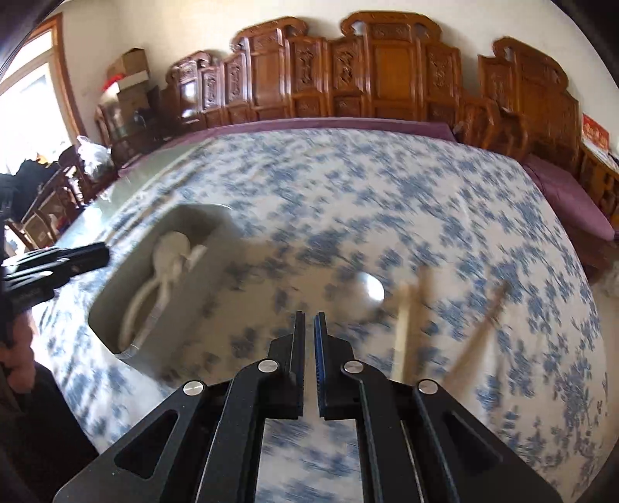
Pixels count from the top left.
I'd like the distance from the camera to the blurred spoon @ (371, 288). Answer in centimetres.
roughly 22.9 cm
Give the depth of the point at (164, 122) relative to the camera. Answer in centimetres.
roughly 148.5 cm
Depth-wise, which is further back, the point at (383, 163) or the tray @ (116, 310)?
the point at (383, 163)
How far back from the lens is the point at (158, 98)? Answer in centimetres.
roughly 136.4 cm
